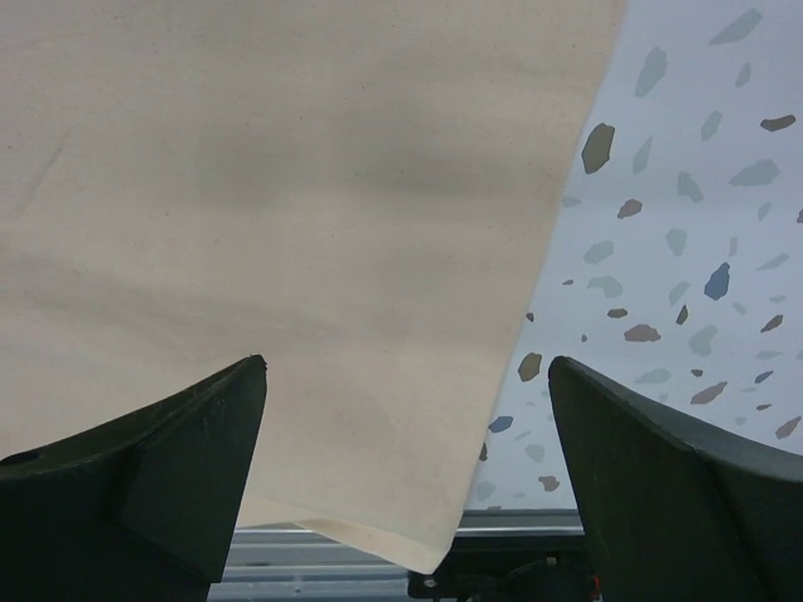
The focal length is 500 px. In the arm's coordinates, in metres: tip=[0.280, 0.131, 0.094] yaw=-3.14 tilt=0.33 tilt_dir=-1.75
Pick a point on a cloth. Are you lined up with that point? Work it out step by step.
Cloth: pixel (316, 187)
Where the gripper would land: (396, 251)
Gap right in the image ≈ -0.032 m
Gap up in the image ≈ 0.030 m
Image right, in the arm's axes = (cos(yaw), sin(yaw)) = (cos(-3.14), sin(-3.14)) = (-1.000, -0.002)
Image up, in the arm's axes = (-sin(yaw), cos(yaw)) = (0.002, -1.000)
Move = gap right * image right + gap up * image up = -0.032 * (-1.000, -0.002) + 0.030 * (0.002, -1.000) = (0.032, -0.030) m
New position = tip + move = (0.280, 0.131) + (0.032, -0.030) = (0.312, 0.101) m
Distance to move = sqrt(0.032^2 + (-0.030)^2) = 0.044 m
Lined up (within 0.02 m)? 0.044 >= 0.02, so no
